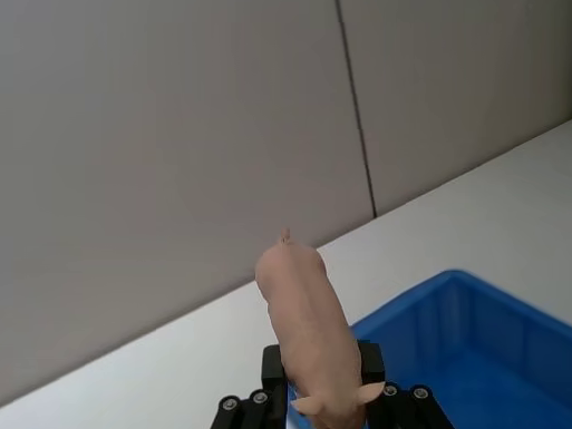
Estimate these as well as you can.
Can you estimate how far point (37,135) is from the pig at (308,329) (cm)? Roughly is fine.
34 centimeters
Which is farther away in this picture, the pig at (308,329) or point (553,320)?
point (553,320)
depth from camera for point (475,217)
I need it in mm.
523 millimeters
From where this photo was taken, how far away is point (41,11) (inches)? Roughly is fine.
14 inches
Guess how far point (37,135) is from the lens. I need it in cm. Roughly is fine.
38 centimeters
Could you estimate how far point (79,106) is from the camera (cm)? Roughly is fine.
39 centimeters
